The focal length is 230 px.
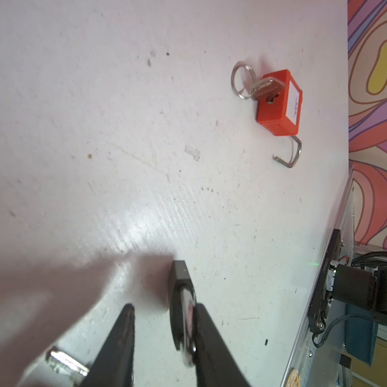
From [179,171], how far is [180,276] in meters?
0.054

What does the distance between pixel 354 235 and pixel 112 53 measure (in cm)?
87.4

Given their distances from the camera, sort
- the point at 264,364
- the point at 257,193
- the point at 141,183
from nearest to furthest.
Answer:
the point at 141,183
the point at 257,193
the point at 264,364

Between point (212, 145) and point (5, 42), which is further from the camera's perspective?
point (212, 145)

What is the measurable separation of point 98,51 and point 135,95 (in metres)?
0.023

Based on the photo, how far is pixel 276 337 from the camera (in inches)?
11.67

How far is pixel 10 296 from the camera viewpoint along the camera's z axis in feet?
0.234

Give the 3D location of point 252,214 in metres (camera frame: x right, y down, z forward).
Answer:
(0.051, 0.017, 0.213)

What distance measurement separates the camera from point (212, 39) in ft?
0.478

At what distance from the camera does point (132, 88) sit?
10.2 centimetres

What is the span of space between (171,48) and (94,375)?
0.440 ft

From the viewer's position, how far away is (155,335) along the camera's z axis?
0.129m

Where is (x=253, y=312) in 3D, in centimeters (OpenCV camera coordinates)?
(5.8, 11.0, 23.7)

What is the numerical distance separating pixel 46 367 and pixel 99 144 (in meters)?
0.086

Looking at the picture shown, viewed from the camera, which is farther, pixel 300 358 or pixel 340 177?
pixel 340 177

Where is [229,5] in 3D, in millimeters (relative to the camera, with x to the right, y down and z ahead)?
(24, -120, 157)

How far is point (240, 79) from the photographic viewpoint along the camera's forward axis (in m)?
0.177

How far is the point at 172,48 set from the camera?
12.0 cm

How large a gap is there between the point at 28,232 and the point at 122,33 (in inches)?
3.42

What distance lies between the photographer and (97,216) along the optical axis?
9.5 centimetres

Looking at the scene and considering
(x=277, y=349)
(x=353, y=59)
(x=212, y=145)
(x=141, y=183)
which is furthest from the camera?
(x=353, y=59)

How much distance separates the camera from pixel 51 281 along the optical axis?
0.082m

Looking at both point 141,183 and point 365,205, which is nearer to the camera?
point 141,183
